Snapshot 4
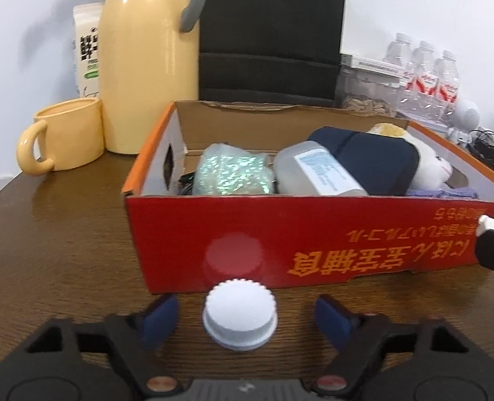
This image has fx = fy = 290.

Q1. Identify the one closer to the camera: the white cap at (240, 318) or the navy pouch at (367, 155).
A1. The white cap

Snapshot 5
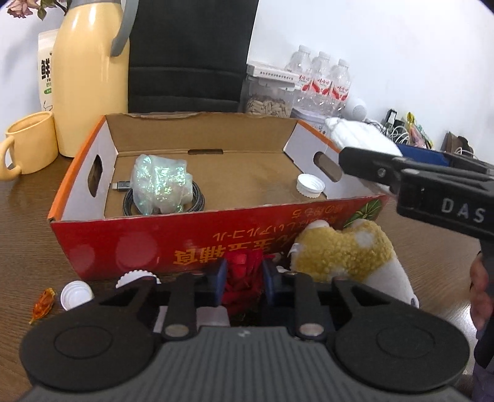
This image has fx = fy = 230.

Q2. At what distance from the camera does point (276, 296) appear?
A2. Approximately 94mm

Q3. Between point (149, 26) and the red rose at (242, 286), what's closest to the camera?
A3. The red rose at (242, 286)

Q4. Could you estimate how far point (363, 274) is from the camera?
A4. Approximately 171mm

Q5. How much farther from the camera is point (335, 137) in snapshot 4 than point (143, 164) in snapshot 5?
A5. 61mm

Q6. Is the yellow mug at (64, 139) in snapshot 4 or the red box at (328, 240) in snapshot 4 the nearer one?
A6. The red box

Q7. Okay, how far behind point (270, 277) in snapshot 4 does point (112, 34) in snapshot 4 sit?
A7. Approximately 118mm

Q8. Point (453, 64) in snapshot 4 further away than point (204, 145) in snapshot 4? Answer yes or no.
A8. Yes

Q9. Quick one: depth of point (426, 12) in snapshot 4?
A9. Approximately 455mm

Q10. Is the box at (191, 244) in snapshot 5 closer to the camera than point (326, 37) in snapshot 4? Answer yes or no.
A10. Yes

